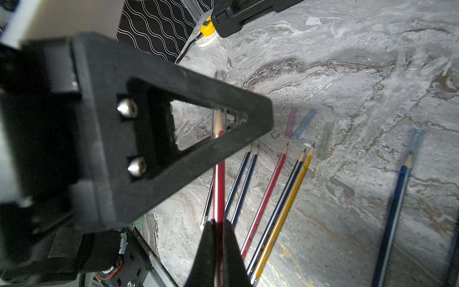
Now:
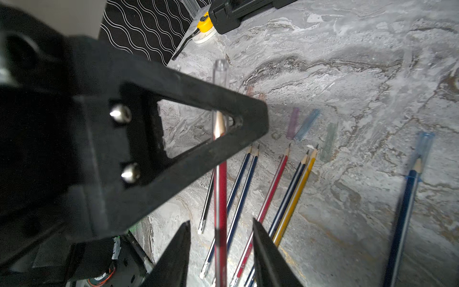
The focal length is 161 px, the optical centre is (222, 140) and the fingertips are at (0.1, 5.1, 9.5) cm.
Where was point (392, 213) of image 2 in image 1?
[384, 207]
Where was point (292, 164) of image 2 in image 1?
[290, 161]
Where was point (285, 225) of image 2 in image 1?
[283, 219]
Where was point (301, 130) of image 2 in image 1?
[299, 129]
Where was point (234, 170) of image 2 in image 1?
[235, 168]
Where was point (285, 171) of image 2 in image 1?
[283, 168]
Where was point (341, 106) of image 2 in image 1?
[337, 106]
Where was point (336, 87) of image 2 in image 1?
[332, 87]
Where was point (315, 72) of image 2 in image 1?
[312, 73]
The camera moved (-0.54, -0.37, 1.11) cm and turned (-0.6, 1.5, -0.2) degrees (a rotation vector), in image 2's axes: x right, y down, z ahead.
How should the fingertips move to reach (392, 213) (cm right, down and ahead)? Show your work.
Same point in image 1: (384, 207)
Lens distortion: small
With the camera's turn undone = (384, 207) rotated by (0.6, -1.5, 0.2) degrees = (375, 204)
Parallax in x = 375 - 392 = -17 px
Pixels from centre = 375 - 222 = 153 px
Depth = (focal length · move right - pixels from centre · move ahead) / parallax = (161 · (-0.54) - 153 · 1.11) / (-17) = (-86.94 - 169.83) / (-17) = -256.77 / (-17) = 15.1 cm
Right of the camera ≈ 16.1 cm
Down from the camera ≈ 6.4 cm
From the fingertips = (right, down, depth) - fingertips = (16.1, 6.4, 15.1) - (0.1, 5.1, 9.5) = (16.0, 1.3, 5.6) cm
Between the fingers? no
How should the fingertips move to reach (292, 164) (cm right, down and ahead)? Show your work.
Same point in image 1: (290, 161)
Lens distortion: small
With the camera's turn undone = (290, 161) rotated by (0.6, -1.5, 0.2) degrees = (285, 159)
Parallax in x = 285 - 292 = -7 px, too small to triangulate
Estimated depth ≈ 21.4 cm
Right of the camera ≈ 9.5 cm
Down from the camera ≈ 2.9 cm
From the fingertips = (right, down, depth) - fingertips = (9.5, 2.9, 21.4) - (0.1, 5.1, 9.5) = (9.4, -2.2, 11.9) cm
Between the fingers? no
